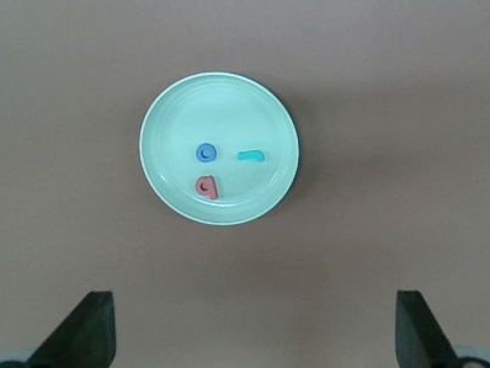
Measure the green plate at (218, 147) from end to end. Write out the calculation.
True size ≈ 19.8 cm
Opposite edges: (163, 92), (275, 205)
Apparent size = √((275 - 163)² + (205 - 92)²) = 159 px
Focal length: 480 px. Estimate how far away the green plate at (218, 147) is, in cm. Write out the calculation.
Distance = focal length × true size / apparent size = 480 × 19.8 / 159 = 59.8 cm
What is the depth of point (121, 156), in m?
0.626
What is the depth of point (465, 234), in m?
0.633
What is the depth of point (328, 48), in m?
0.584
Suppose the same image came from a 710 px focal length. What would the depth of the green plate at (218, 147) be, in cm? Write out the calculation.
Distance = focal length × true size / apparent size = 710 × 19.8 / 159 = 88.4 cm
